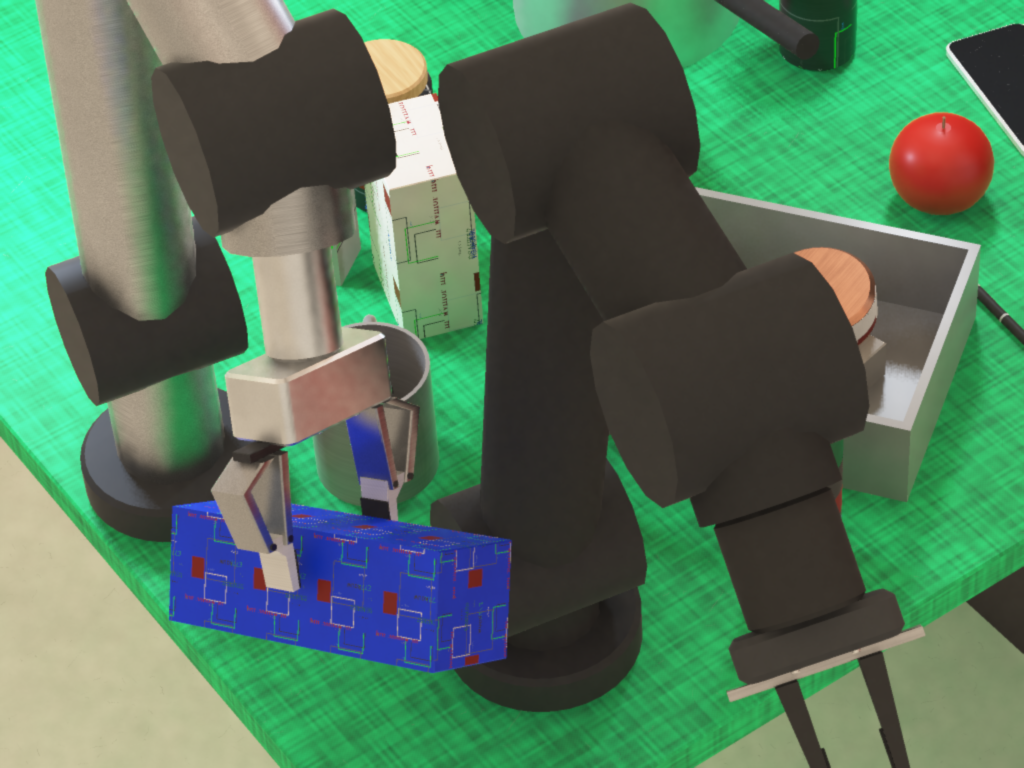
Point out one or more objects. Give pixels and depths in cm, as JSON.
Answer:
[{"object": "box", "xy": [424, 228], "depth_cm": 241.9}]

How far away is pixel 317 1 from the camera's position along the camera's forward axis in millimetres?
2792

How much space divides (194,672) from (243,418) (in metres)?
1.628

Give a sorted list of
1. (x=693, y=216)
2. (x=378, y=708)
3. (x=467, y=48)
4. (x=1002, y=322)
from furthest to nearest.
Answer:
(x=467, y=48)
(x=1002, y=322)
(x=378, y=708)
(x=693, y=216)

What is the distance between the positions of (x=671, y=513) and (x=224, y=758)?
1185 mm

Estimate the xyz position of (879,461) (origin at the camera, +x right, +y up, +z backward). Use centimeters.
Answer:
(26.3, -5.6, -233.4)

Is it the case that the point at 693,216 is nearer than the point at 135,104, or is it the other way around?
the point at 693,216

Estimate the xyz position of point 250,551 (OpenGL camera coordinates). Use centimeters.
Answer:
(-15.9, -10.2, -198.1)

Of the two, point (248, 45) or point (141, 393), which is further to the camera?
point (141, 393)

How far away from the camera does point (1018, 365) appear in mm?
2445

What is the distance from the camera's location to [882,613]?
1.724 m

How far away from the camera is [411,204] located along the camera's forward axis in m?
2.398

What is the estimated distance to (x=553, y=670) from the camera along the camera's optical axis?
2.216 meters

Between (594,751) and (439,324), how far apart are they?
0.423m

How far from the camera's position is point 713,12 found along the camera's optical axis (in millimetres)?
2687

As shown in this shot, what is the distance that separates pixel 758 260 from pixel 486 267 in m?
0.213

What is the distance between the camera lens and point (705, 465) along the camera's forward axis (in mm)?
1701

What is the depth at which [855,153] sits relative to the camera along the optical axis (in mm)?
2620
